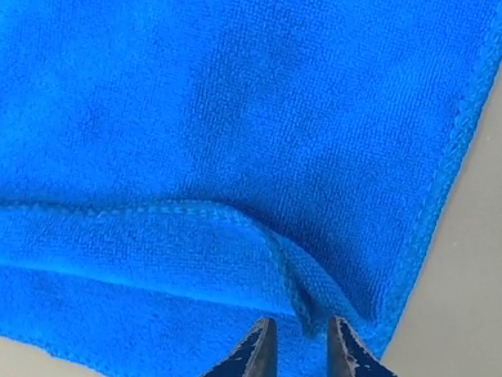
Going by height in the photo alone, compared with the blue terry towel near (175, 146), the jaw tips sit lower.
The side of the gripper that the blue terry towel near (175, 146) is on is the left.
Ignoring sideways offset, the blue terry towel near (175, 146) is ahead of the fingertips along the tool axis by 2.3 inches.
